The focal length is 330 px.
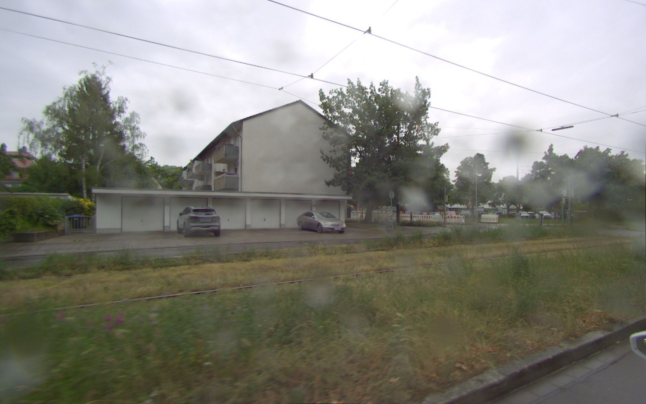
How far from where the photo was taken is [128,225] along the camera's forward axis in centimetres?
2068

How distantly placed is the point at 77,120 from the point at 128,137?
24.9 feet

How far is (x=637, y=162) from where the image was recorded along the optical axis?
1808 inches

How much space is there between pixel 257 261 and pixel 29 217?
15.4 metres

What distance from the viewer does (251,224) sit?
80.7 ft

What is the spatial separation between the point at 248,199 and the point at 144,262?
50.6ft

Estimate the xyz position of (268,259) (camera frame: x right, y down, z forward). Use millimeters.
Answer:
(-1668, 1550, 9763)

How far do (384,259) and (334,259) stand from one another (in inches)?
59.7

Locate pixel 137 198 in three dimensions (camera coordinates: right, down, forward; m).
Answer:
(-11.90, -0.34, 20.94)

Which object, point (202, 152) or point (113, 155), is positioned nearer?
point (113, 155)

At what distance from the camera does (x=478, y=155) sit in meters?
44.5

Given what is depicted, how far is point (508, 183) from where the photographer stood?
70429 millimetres

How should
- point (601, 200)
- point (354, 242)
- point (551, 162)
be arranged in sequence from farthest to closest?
point (601, 200), point (551, 162), point (354, 242)

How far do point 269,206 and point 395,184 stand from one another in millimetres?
10574

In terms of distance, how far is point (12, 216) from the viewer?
14221 millimetres

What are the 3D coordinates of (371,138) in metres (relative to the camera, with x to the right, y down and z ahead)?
(4.03, -5.47, 28.81)

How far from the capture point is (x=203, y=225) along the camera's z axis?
17.6m

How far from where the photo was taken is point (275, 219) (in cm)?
2553

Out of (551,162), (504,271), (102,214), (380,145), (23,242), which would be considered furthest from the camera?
(551,162)

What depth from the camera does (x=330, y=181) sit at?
3085 centimetres

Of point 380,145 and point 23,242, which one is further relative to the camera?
point 380,145

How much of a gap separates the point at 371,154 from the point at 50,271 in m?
26.0

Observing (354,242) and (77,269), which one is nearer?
(77,269)
